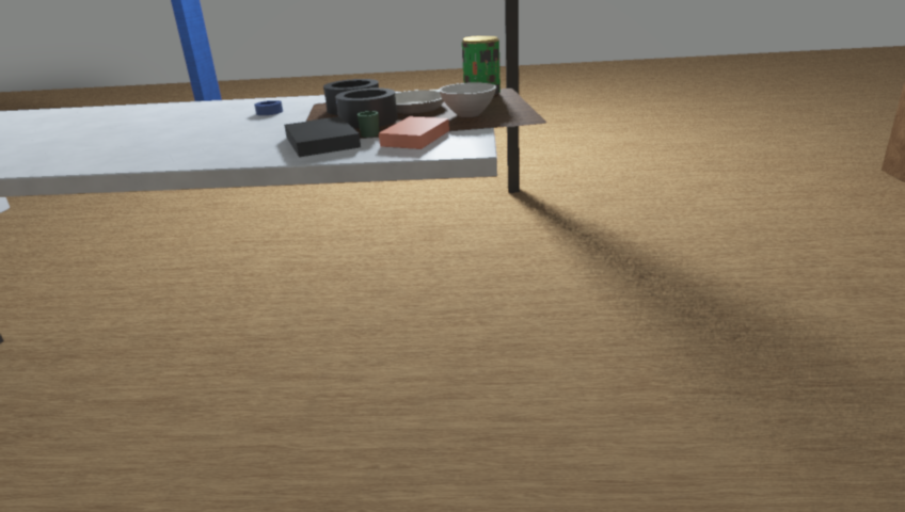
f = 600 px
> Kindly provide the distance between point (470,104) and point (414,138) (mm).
181
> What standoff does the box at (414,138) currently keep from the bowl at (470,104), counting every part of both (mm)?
68
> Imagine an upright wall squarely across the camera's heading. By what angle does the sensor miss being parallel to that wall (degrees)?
26
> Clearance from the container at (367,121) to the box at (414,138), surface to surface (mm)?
35
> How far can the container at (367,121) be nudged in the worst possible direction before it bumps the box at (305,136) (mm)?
16
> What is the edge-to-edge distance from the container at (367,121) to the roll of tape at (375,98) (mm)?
31
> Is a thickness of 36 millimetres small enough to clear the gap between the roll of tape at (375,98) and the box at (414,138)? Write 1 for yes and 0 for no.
1
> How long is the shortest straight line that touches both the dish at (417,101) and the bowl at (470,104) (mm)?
27
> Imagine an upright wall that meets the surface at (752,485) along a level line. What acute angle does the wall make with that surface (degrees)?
90
